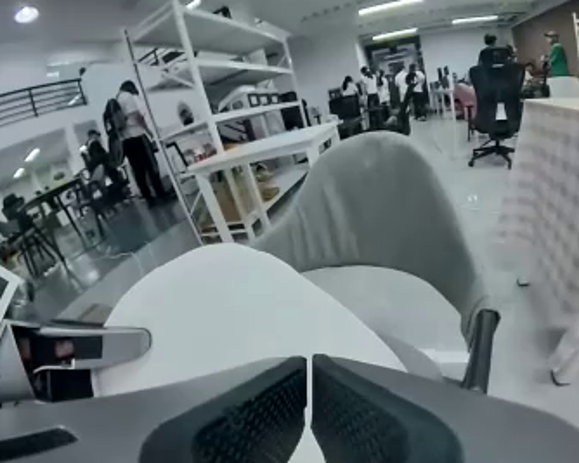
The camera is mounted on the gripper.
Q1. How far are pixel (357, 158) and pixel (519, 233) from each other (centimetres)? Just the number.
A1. 87.4

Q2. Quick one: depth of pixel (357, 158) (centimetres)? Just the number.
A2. 50.7

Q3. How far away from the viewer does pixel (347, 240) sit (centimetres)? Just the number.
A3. 57.2

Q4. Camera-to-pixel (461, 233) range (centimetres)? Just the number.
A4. 34.1

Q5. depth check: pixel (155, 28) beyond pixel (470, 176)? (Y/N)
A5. N.

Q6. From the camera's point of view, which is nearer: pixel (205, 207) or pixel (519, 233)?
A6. pixel (519, 233)

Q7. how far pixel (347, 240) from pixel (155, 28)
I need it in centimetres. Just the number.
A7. 224.3

